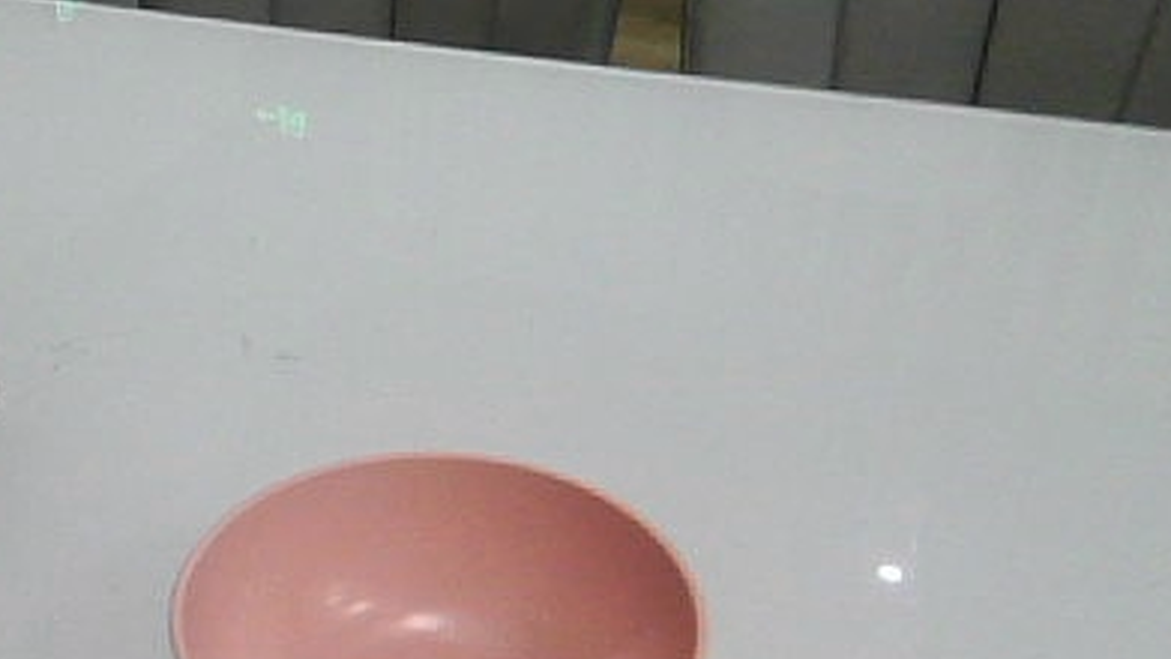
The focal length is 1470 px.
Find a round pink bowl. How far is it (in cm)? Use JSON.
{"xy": [399, 576], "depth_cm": 42.1}
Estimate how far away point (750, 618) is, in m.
0.45
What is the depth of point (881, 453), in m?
0.53
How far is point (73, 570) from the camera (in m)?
0.47
